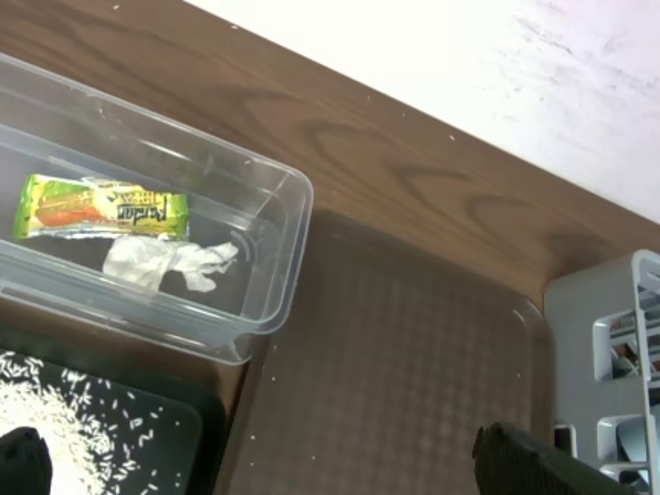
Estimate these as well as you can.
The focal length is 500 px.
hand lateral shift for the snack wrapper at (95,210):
left by 13.5 cm
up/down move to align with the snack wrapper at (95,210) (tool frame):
down by 5.9 cm
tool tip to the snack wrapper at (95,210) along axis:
32.0 cm
